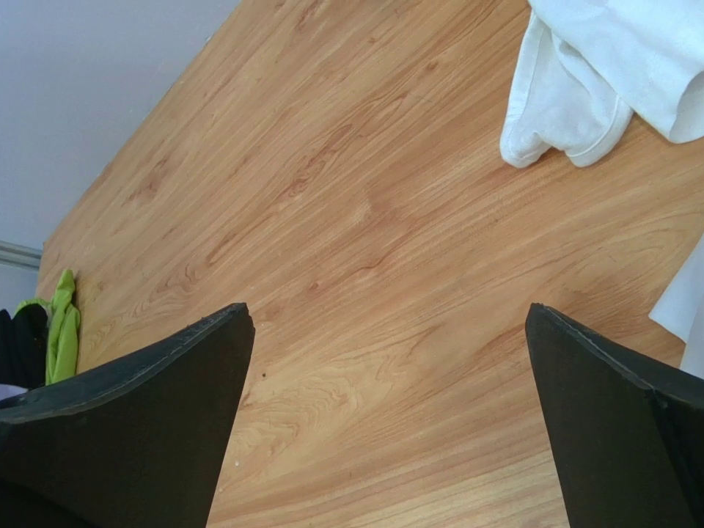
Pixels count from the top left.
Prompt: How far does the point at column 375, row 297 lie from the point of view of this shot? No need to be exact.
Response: Roughly 0.32 meters.

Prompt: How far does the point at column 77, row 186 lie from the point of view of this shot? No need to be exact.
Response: Roughly 0.85 meters.

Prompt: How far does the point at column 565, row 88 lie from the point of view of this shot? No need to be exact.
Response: Roughly 0.23 meters.

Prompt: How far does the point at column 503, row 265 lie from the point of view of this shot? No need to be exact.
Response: Roughly 0.26 meters.

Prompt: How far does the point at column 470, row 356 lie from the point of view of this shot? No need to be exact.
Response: Roughly 0.26 meters.

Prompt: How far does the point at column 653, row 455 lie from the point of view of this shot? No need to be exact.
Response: Roughly 0.07 meters.

